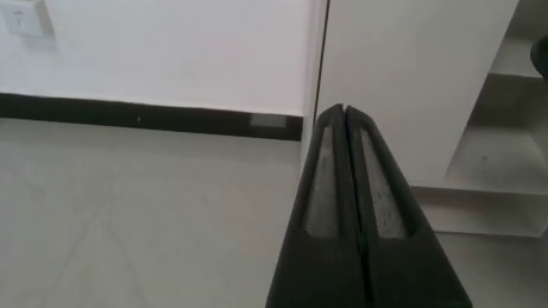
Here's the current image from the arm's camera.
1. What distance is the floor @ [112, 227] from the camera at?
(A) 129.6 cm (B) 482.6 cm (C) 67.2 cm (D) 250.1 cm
C
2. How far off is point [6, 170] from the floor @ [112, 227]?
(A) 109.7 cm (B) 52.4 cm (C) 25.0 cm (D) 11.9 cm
C
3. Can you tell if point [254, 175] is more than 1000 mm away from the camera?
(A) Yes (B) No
B
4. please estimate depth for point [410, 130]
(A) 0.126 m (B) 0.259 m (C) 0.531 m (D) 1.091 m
C
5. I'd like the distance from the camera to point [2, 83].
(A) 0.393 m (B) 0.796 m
B
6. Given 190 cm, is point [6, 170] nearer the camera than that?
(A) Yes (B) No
A
